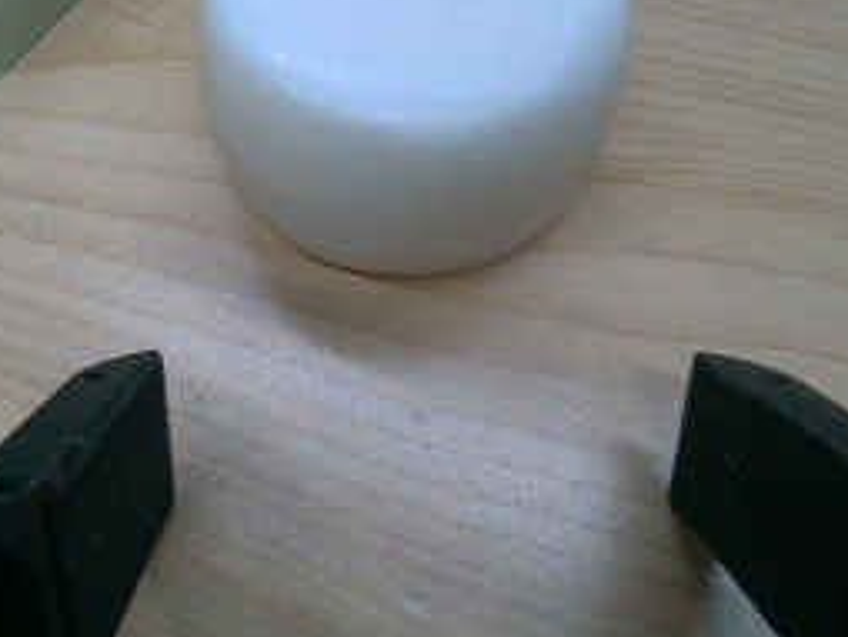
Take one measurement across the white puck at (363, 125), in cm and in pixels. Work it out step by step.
Real span ≈ 5.8 cm
Endpoints: (212, 125), (609, 125)
Span in the image = 609 - 212 = 397 px
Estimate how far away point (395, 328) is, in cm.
11.9
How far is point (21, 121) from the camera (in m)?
0.140
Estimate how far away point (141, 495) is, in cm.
8.2
